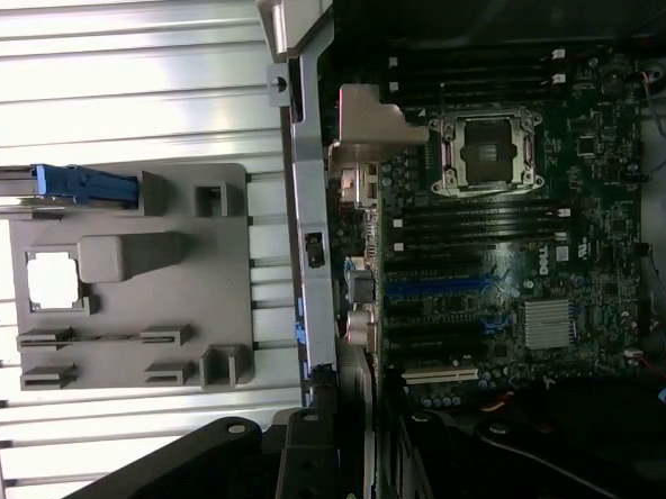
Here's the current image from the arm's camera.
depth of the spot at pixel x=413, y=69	38.2 centimeters
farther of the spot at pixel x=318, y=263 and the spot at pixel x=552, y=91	the spot at pixel x=552, y=91
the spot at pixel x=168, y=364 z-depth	41.0 centimeters
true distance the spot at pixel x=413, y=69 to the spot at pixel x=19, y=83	35.6 centimeters
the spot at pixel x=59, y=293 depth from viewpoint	39.2 centimeters
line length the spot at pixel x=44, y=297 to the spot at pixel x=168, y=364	12.4 centimeters
